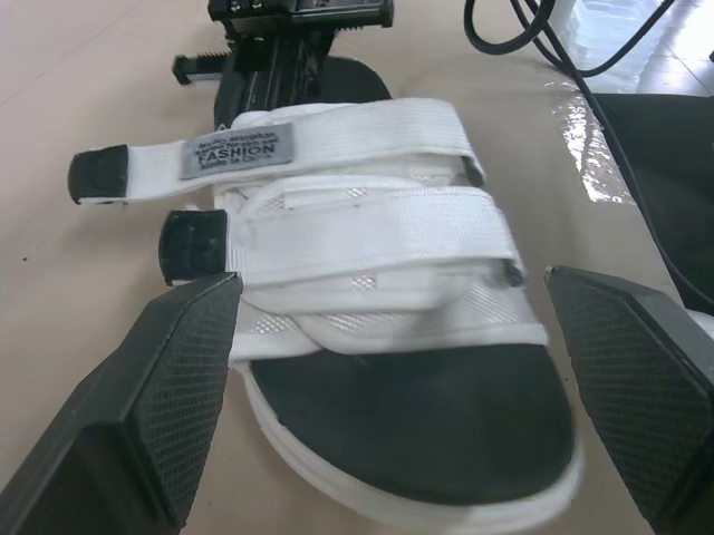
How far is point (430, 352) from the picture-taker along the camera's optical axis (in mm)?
127

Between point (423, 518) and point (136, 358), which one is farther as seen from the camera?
point (423, 518)

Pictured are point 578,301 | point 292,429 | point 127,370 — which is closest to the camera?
point 127,370

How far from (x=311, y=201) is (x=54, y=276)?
12.5 cm

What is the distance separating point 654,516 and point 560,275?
4.6 centimetres

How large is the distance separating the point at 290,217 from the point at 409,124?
5.1 centimetres

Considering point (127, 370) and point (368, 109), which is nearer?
point (127, 370)

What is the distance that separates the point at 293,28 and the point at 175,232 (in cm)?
11.5

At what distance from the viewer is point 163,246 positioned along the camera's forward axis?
0.13 m

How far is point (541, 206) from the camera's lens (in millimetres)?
229

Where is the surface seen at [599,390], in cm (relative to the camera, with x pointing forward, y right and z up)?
(8.0, 4.4, -2.3)

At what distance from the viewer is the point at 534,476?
104mm

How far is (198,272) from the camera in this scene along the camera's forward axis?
0.13 m

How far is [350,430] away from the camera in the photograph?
11.3cm

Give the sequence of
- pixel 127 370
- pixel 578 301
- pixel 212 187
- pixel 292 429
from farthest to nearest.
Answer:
pixel 212 187 > pixel 292 429 > pixel 578 301 > pixel 127 370

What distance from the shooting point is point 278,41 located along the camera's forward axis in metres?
0.20

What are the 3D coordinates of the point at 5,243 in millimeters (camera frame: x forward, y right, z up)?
(193, -160, 11)

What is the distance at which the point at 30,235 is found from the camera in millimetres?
197

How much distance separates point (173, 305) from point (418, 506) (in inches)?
2.96

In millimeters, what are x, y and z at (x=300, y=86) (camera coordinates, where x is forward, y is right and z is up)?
(196, -26, 82)

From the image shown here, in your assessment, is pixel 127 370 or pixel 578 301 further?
pixel 578 301

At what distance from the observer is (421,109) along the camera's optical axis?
5.87 inches

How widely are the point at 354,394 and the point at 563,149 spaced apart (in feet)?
0.73
